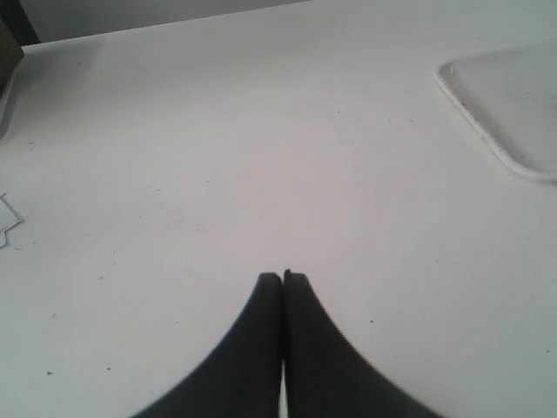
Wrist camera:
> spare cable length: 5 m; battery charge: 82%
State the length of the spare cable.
The spare cable is 5 m long.
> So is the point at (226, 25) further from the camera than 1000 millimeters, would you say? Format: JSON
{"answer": false}
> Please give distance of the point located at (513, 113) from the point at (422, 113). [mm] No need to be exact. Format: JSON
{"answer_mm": 77}
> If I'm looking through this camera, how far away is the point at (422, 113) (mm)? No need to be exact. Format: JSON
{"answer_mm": 405}
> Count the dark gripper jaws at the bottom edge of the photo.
There are two dark gripper jaws.
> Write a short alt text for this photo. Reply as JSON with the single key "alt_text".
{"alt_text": "Dark gripper jaws pointing over a mostly bare, speckled white surface, with pale objects partly in view at the sides"}
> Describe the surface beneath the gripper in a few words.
A white surface with small dark specks.
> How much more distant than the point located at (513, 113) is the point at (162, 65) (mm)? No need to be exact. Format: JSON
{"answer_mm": 164}
